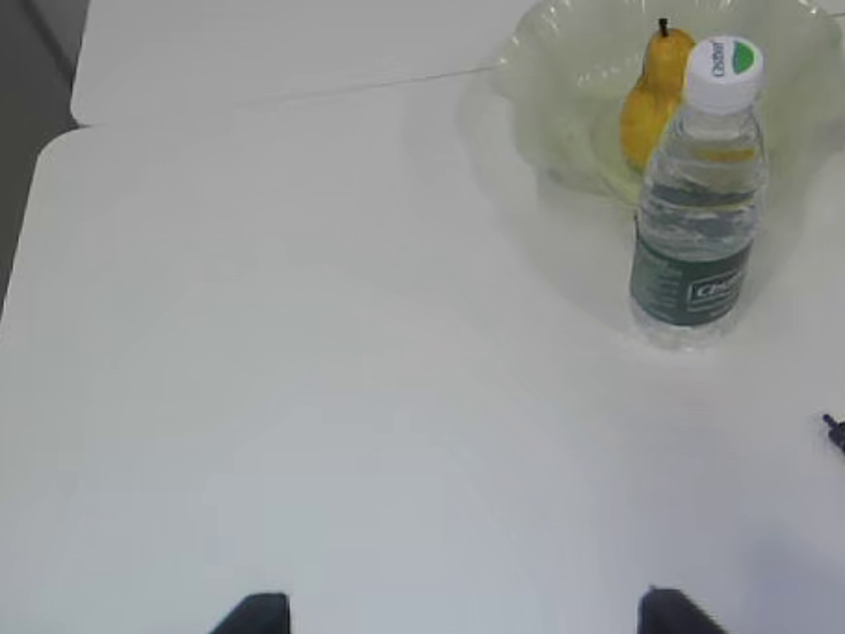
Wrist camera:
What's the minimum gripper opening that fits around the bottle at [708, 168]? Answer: 2.2in.
